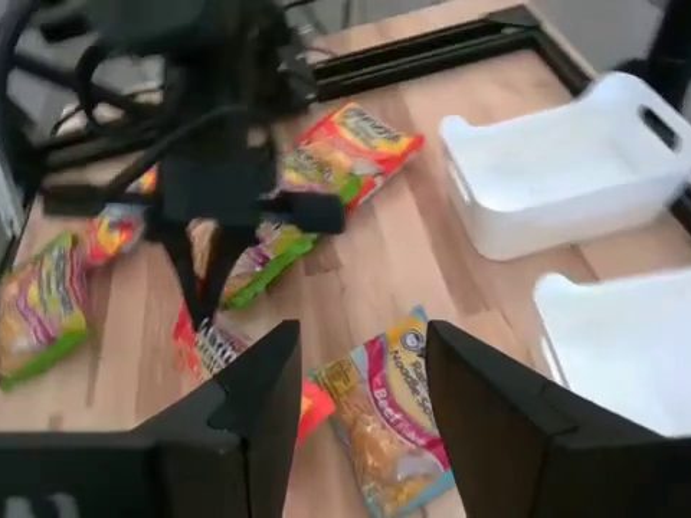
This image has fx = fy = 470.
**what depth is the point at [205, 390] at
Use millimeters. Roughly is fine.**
70 millimeters

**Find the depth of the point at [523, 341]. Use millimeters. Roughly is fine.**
405 millimeters

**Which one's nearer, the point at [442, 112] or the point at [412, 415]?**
the point at [412, 415]

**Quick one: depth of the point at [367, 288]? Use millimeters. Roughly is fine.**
460 millimeters

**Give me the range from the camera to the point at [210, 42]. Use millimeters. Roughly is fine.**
219 millimeters

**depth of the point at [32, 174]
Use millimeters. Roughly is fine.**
641 millimeters

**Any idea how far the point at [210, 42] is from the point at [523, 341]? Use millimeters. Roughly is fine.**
335 millimeters

